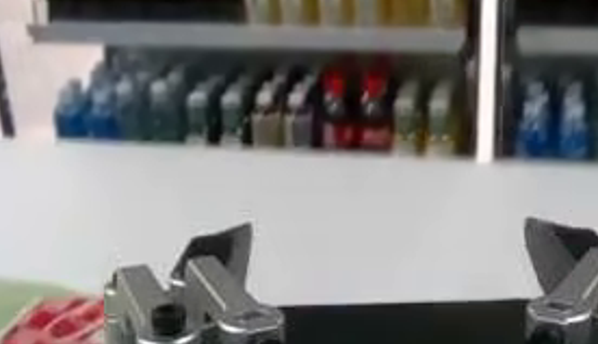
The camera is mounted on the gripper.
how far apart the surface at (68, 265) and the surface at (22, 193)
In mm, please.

143 mm

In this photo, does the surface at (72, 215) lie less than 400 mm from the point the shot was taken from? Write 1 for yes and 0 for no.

0

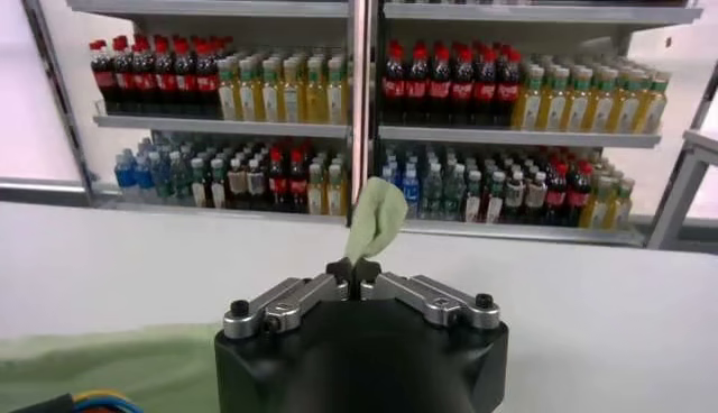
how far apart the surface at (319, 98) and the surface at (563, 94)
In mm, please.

771 mm

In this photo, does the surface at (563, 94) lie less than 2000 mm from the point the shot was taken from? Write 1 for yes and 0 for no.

1

